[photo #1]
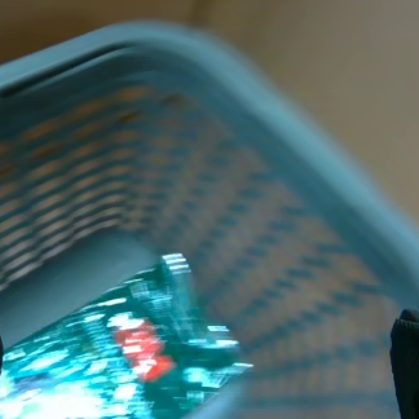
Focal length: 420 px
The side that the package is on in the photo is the left.
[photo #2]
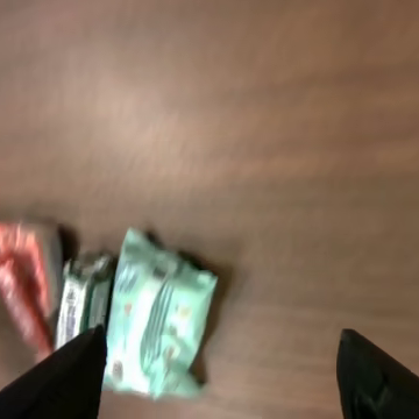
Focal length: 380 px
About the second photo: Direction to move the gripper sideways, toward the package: left.
